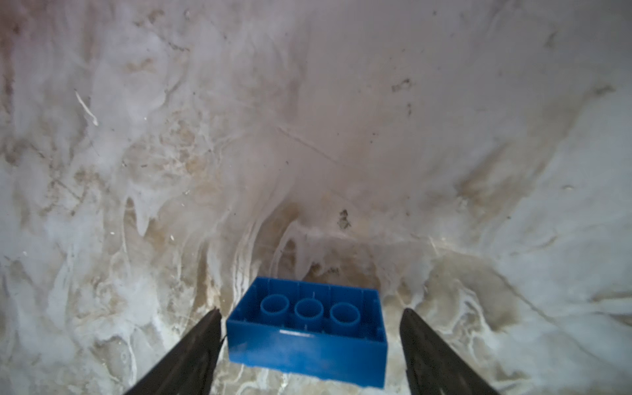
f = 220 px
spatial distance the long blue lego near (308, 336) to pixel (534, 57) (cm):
12.8
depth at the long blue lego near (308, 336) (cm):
8.4
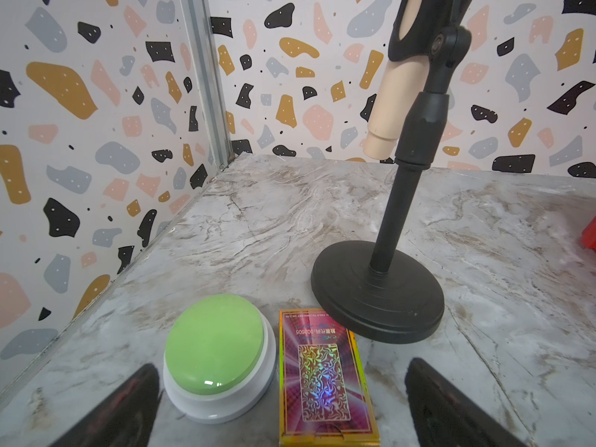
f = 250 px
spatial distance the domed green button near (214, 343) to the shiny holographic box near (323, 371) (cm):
7.9
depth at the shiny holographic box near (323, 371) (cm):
17.1
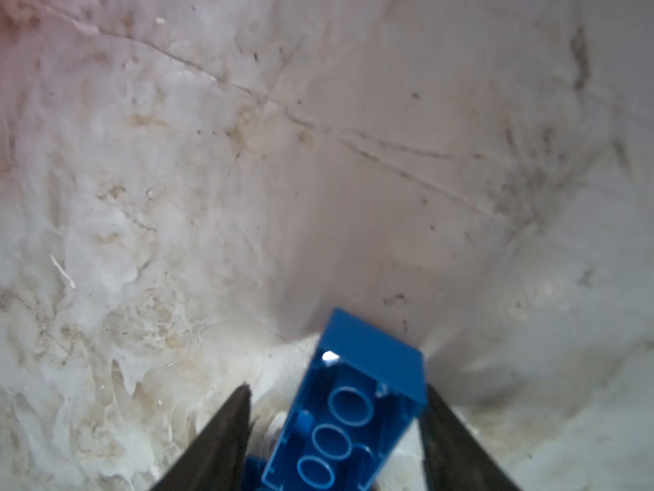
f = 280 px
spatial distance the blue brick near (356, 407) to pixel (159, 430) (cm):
13.0
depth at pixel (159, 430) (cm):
15.3
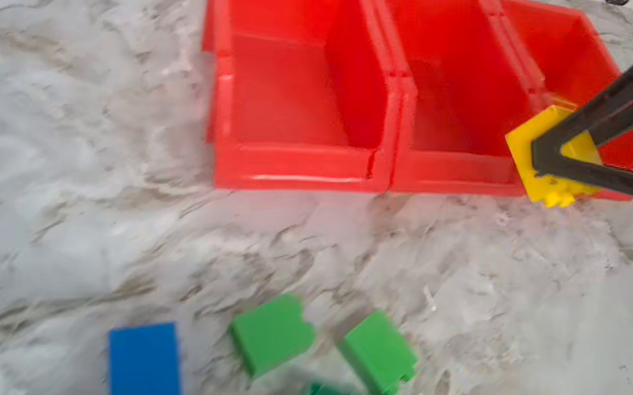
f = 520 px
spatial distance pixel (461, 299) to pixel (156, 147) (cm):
23.5
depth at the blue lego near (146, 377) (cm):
25.3
